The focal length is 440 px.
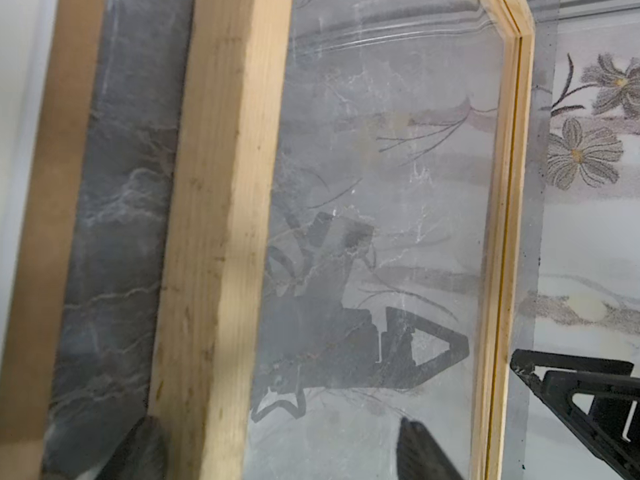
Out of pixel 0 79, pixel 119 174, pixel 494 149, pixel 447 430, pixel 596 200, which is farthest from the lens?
pixel 596 200

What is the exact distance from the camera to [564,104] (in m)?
0.691

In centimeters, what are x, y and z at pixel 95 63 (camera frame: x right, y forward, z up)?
(-4.5, 8.1, 3.3)

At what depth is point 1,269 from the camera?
0.073 m

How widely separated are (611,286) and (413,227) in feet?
1.834

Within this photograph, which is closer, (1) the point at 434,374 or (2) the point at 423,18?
(2) the point at 423,18

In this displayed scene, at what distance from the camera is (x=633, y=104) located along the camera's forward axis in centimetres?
64.8

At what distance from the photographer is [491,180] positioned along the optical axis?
1.197 feet

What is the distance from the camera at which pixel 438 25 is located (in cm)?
23.8

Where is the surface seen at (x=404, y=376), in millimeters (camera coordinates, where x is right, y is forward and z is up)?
(43, 244, -65)

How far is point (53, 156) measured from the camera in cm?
7.7

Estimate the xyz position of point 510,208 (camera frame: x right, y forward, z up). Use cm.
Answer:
(16.0, 39.1, 2.8)

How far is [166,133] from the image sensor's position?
0.100 m

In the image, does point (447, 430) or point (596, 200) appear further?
point (596, 200)

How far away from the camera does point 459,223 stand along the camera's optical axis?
30.2cm

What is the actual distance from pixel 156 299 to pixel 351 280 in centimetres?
9.6

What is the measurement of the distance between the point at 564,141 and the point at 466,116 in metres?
0.484

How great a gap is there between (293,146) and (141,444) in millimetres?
89

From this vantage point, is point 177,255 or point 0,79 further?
point 177,255

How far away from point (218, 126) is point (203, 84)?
0.011 meters

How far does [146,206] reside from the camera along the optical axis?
3.85 inches

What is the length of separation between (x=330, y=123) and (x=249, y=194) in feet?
0.234

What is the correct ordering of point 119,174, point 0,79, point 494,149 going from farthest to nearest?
1. point 494,149
2. point 119,174
3. point 0,79
